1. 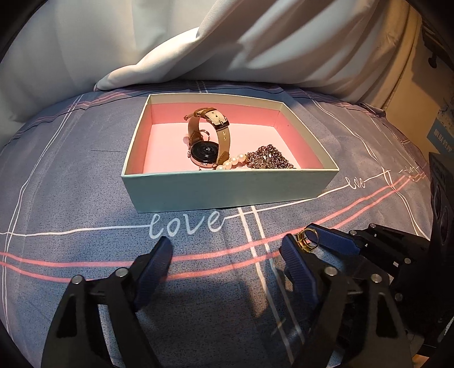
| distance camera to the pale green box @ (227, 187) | 134 mm |
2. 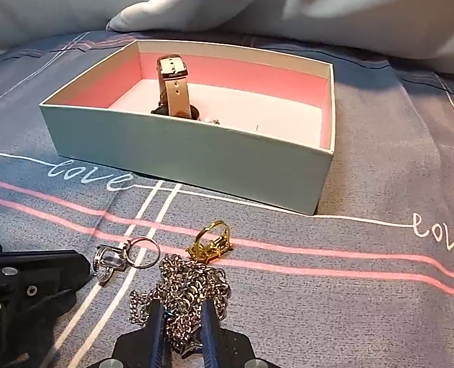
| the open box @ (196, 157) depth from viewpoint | 180 mm |
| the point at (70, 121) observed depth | 188 mm |
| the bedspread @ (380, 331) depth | 118 mm |
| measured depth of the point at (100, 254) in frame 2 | 154 mm |
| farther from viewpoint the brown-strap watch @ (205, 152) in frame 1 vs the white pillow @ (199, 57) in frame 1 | the white pillow |
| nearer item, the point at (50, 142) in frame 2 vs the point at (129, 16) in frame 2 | the point at (50, 142) in frame 2 |
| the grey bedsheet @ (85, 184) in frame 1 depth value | 140 mm |
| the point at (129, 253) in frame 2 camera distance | 156 mm |
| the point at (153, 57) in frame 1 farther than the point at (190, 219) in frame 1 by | 65 mm |
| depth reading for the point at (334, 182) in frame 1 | 202 mm |
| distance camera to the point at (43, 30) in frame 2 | 502 mm |
